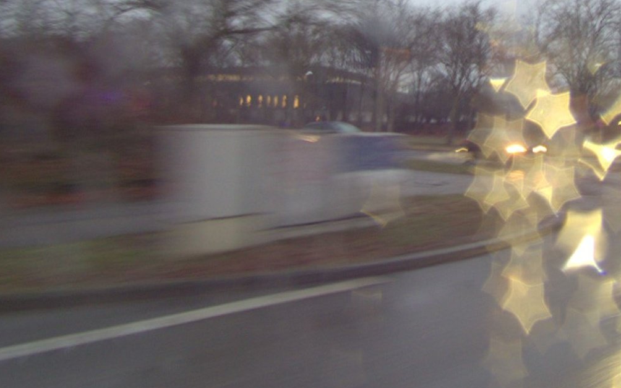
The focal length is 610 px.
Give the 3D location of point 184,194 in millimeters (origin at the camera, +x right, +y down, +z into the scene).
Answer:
(-1327, -6, 7008)

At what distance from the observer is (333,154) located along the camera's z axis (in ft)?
26.3

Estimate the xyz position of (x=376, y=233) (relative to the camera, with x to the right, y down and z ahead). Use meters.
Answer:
(0.87, 0.49, 8.04)

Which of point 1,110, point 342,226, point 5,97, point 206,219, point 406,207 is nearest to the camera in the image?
point 206,219

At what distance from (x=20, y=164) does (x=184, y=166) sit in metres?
5.31

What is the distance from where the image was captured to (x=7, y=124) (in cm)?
1210

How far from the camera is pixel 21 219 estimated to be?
30.3ft

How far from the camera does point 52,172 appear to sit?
11077 millimetres

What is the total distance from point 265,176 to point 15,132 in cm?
720

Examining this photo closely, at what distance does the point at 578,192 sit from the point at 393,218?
26.5ft

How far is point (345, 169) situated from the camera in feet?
27.0

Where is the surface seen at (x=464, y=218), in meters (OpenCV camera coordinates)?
(2.30, 0.37, 8.99)

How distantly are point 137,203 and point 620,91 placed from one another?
217 ft

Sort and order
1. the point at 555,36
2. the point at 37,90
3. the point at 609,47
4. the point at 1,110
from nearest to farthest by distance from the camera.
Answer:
the point at 1,110 < the point at 37,90 < the point at 555,36 < the point at 609,47

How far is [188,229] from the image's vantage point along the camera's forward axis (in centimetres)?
701

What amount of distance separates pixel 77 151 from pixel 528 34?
153 feet

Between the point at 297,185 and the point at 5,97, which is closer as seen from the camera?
the point at 297,185

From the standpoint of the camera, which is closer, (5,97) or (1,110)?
(1,110)

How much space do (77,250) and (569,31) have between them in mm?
61497

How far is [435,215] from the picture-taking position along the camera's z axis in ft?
30.0

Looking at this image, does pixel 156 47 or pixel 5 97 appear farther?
pixel 156 47

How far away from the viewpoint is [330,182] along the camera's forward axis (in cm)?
802

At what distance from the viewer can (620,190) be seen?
14959 millimetres
